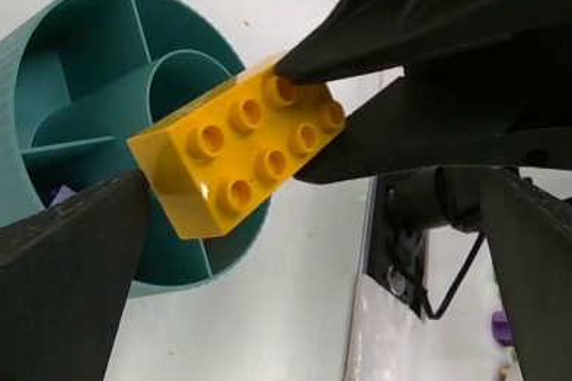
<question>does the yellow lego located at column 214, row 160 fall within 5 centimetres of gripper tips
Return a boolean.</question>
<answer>true</answer>
